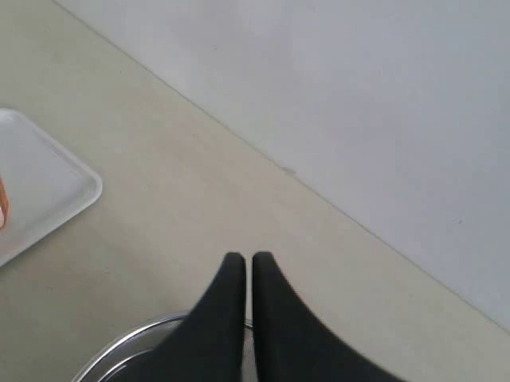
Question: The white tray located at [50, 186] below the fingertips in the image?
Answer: No.

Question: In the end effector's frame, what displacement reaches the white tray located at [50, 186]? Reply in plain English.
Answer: Move 207 mm left, 82 mm down and 280 mm forward.

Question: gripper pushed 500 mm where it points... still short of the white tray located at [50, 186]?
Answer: No.

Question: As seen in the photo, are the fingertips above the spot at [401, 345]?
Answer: Yes.

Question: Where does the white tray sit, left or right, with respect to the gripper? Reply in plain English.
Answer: From what I can see, left.

